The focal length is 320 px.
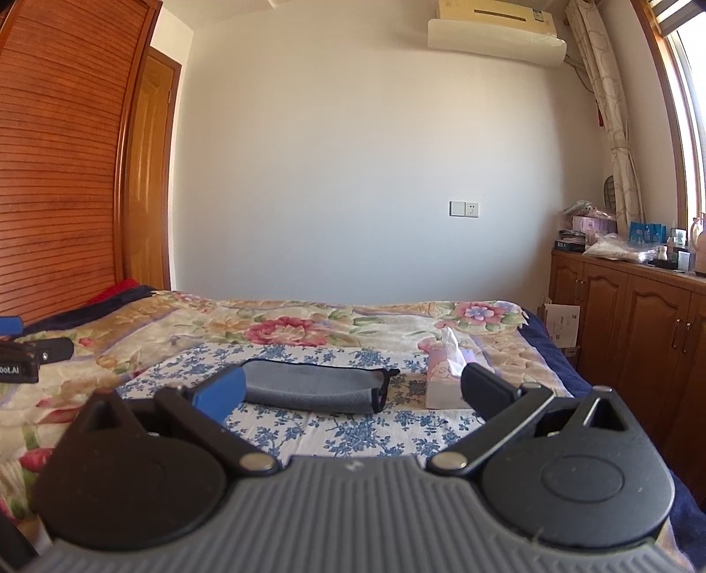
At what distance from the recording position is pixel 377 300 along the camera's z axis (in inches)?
77.04

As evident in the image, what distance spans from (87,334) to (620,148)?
239.0cm

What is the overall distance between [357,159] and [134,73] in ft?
4.317

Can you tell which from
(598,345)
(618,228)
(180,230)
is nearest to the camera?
(598,345)

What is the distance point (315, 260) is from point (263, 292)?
409mm

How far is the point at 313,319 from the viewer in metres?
1.080

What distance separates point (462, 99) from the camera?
1.670 meters

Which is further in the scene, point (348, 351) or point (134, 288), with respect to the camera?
point (134, 288)

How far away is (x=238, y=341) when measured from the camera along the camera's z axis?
0.829 m

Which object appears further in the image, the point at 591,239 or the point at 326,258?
the point at 326,258

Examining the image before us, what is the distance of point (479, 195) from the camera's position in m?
1.768

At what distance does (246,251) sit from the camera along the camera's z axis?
6.589 ft

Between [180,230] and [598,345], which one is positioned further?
[180,230]

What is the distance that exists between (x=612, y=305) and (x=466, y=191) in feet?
3.418

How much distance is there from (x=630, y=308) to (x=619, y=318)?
9.2 centimetres

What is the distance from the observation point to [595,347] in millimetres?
1226

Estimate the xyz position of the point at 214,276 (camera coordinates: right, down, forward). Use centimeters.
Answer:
(-95.4, -8.5, 207.3)

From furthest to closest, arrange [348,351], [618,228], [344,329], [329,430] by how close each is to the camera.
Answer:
[618,228] > [344,329] > [348,351] > [329,430]

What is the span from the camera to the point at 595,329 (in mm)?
1243

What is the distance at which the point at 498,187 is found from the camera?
174.3 cm

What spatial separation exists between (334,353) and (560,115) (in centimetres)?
204.6

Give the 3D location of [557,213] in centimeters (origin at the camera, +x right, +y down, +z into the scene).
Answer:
(125.1, -46.5, 170.8)

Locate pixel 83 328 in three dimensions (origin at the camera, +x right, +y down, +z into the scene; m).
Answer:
(-0.788, 0.113, 0.701)
